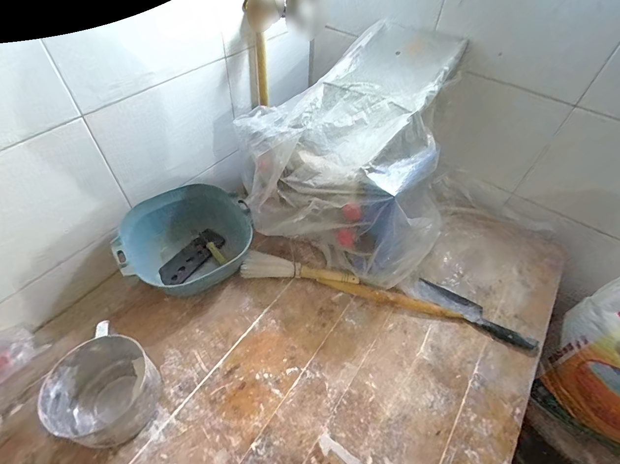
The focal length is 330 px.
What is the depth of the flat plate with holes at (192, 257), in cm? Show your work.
Edge pixels: (162, 283), (218, 234)
True size ≈ 16.6 cm
Apparent size = √((218 − 162)² + (283 − 234)²) = 74 px
Distance from the camera = focal length × true size ÷ apparent size = 330 × 16.6 ÷ 74 = 74.0 cm
